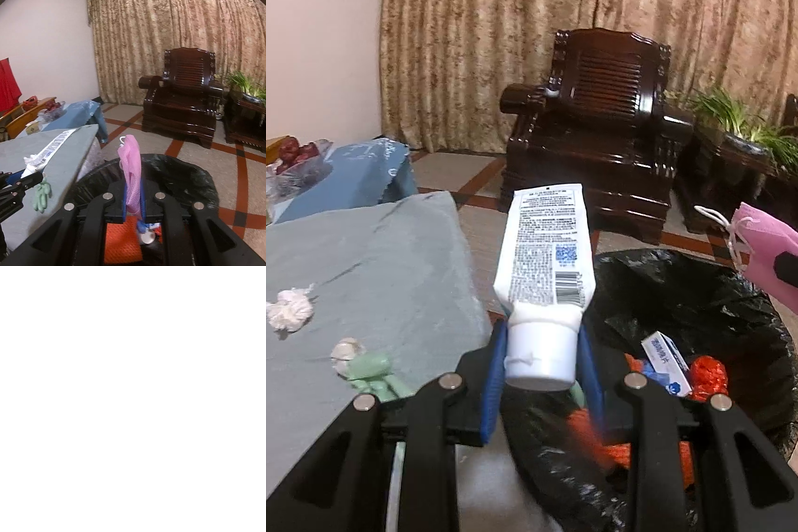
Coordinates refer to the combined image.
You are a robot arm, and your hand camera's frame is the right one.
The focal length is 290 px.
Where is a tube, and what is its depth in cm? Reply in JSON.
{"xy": [546, 251], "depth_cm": 14.6}
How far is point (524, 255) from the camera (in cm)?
14.5
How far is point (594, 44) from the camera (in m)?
1.375
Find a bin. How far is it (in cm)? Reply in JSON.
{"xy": [772, 326], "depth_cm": 26.2}
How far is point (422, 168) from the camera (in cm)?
189.5
